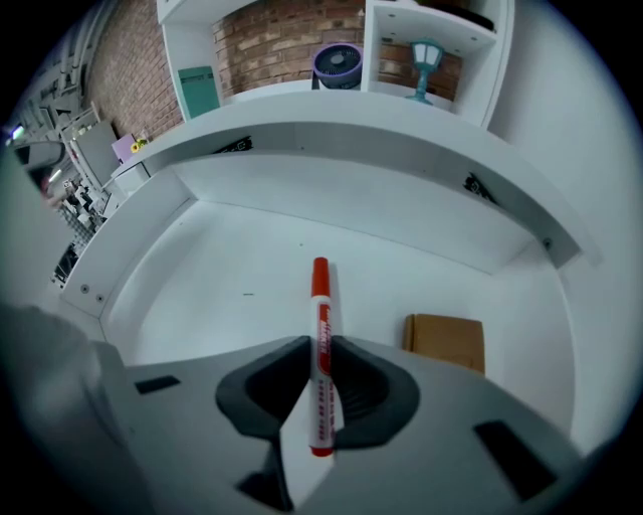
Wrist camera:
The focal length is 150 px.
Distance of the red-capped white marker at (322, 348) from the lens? 10.3cm
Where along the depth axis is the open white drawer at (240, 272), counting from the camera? 14.3cm
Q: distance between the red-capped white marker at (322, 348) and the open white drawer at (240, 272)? 10.6cm
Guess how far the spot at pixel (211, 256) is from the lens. 15.3cm
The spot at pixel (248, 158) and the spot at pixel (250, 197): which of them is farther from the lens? the spot at pixel (250, 197)
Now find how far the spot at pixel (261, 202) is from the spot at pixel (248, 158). 6.1cm
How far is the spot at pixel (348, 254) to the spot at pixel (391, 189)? 7.3cm
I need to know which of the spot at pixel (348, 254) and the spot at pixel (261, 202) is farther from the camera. the spot at pixel (261, 202)
